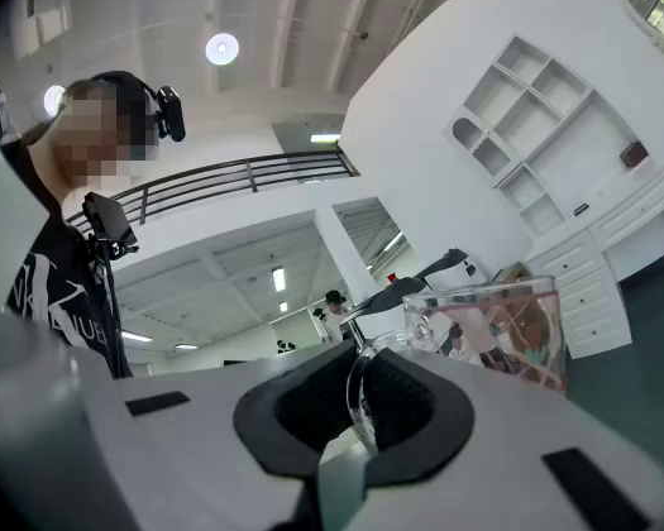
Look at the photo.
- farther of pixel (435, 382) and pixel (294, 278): pixel (294, 278)
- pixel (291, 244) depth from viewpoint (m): 3.27
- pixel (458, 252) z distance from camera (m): 1.48
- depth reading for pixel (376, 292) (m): 2.04
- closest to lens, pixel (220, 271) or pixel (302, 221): pixel (302, 221)
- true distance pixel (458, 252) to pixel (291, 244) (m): 2.57
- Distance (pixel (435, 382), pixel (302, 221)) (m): 2.48
